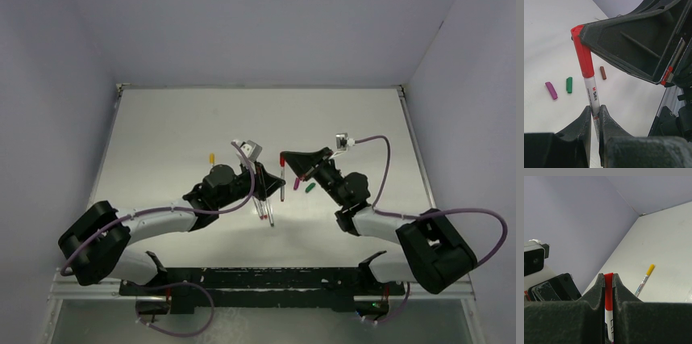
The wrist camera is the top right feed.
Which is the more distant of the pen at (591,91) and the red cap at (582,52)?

the pen

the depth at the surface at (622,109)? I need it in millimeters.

399 millimeters

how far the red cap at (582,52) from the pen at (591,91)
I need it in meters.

0.038 meters

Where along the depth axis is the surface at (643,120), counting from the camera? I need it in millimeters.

426 millimeters

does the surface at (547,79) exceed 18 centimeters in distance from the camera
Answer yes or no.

yes

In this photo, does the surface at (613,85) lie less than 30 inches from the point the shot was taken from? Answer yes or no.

yes

